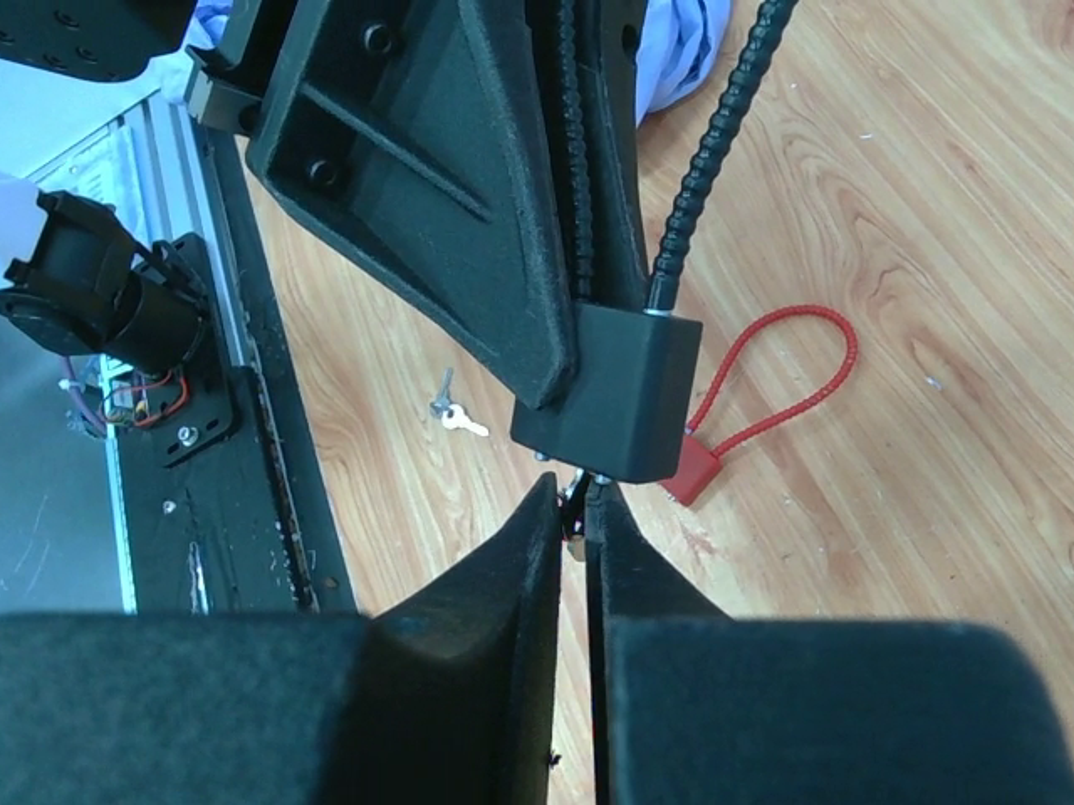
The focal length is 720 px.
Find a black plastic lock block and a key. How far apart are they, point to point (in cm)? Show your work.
Black plastic lock block: at (608, 428), depth ≈ 13.1 cm
Key: at (455, 418), depth ≈ 46.0 cm
Offset across the image ≈ 9.8 cm
Depth offset = 46.0 - 13.1 = 32.9 cm
Distance = √(offset across the image² + depth offset²) = √(9.8² + 32.9²) = 34.3 cm
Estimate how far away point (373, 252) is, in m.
0.149
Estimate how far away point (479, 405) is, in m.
0.460
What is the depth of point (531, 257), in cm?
13.1
